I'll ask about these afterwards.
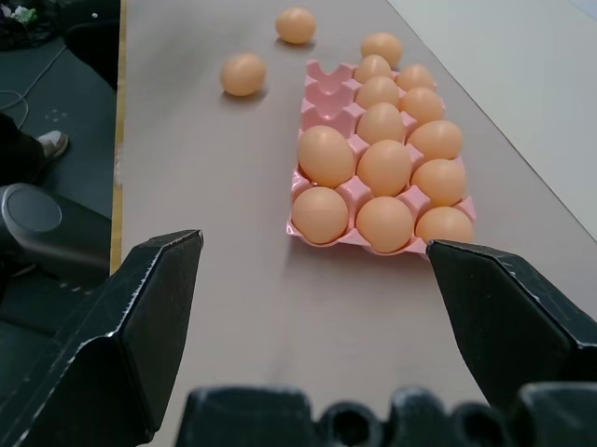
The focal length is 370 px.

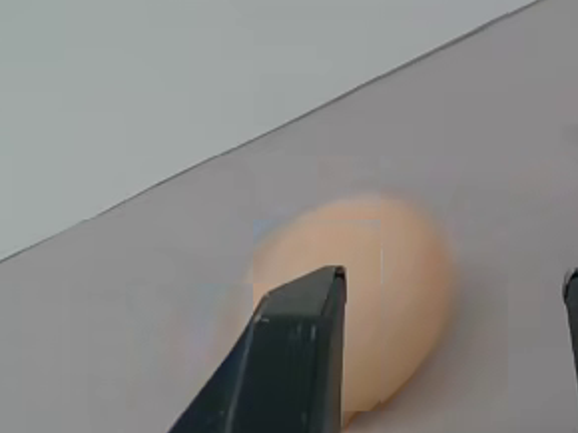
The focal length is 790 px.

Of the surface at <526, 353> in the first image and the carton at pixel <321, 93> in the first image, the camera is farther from the carton at pixel <321, 93> in the first image.
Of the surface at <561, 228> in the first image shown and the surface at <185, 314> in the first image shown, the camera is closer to the surface at <185, 314> in the first image shown.
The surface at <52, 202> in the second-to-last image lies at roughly 44.5 centimeters from the camera.
